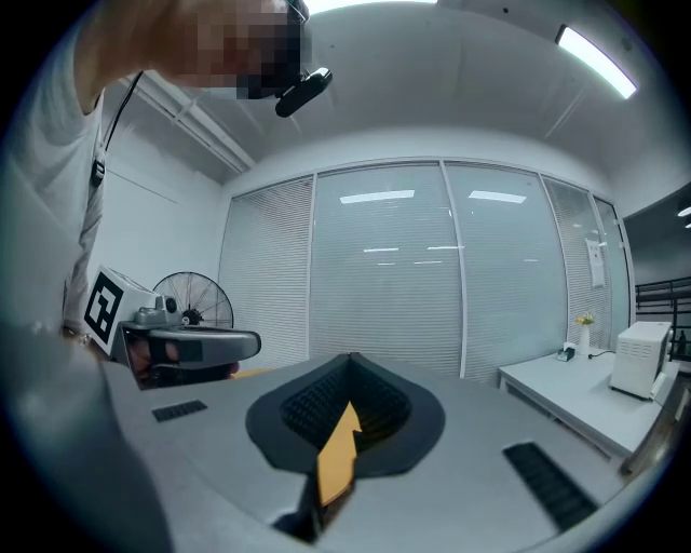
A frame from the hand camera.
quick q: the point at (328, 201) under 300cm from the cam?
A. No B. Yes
B
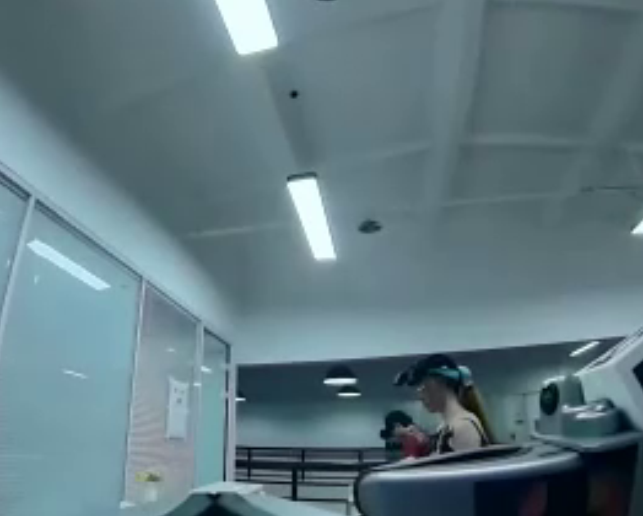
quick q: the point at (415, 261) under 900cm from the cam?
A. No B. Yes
B
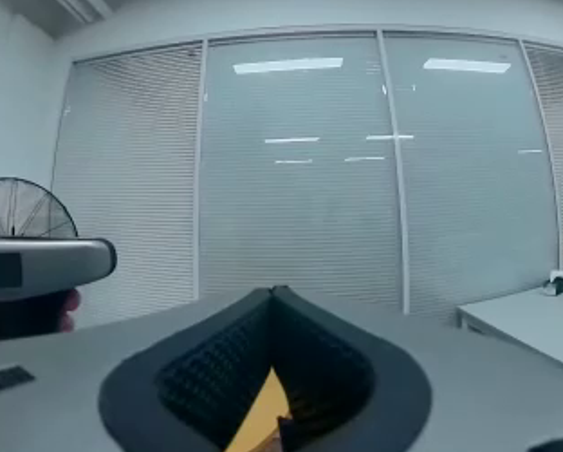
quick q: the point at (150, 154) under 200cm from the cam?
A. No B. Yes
B
